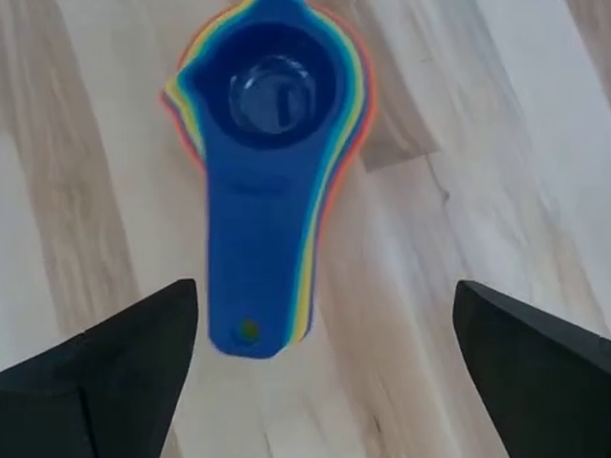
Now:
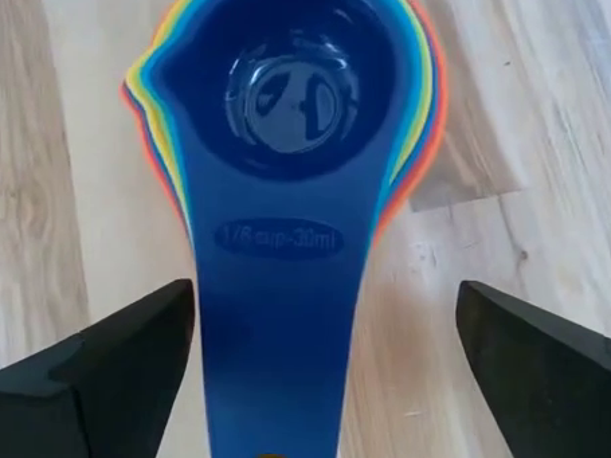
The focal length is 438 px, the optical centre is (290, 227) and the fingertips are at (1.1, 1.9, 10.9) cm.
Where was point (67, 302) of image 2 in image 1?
[116, 264]
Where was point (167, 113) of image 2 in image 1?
[196, 111]
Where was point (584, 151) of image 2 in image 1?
[481, 118]
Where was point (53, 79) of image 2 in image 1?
[85, 98]
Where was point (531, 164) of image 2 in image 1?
[446, 131]
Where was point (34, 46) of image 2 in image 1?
[67, 74]
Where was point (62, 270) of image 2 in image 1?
[109, 240]
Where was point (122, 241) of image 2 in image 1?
[153, 214]
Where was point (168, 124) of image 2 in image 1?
[197, 118]
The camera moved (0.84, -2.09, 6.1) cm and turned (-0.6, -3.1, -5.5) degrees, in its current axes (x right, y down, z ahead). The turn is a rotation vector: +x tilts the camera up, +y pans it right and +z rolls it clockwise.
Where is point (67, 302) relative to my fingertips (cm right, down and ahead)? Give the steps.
In image 1: (116, 264)
Lens distortion: small
Without the rotation = (116, 264) rotated by (0.6, 3.1, 5.5) degrees = (141, 243)
Disparity in x = 141 - 67 = 74 px
Pixels from centre = 141 - 290 = -149 px
Depth = (focal length * move right - pixels from centre * move ahead) / disparity = (438 * 0.84 - (-149) * 6.1) / 74 = (367.92 - (-908.9)) / 74 = 1276.82 / 74 = 17.3 cm
Right of the camera = (x - centre x) * depth / focal length = (67 - 290) * 17.3 / 438 = -8.8 cm
Down from the camera = (y - centre y) * depth / focal length = (302 - 227) * 17.3 / 438 = 3.0 cm
From the fingertips = (right, down, depth) - fingertips = (-8.8, 3.0, 17.3) - (1.1, 1.9, 10.9) = (-9.9, 1.1, 6.4) cm
Is that point where the fingertips would close? no
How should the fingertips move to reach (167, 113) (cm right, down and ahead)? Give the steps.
In image 1: (196, 111)
Lens distortion: small
Without the rotation = (196, 111) rotated by (0.6, 3.1, 5.5) degrees = (232, 100)
Disparity in x = 232 - 167 = 65 px
Pixels from centre = 232 - 290 = -58 px
Depth = (focal length * move right - pixels from centre * move ahead) / disparity = (438 * 0.84 - (-58) * 6.1) / 65 = (367.92 - (-353.8)) / 65 = 721.72 / 65 = 11.1 cm
Right of the camera = (x - centre x) * depth / focal length = (167 - 290) * 11.1 / 438 = -3.1 cm
Down from the camera = (y - centre y) * depth / focal length = (113 - 227) * 11.1 / 438 = -2.9 cm
From the fingertips = (right, down, depth) - fingertips = (-3.1, -2.9, 11.1) - (1.1, 1.9, 10.9) = (-4.2, -4.8, 0.2) cm
Is that point where the fingertips would close? no
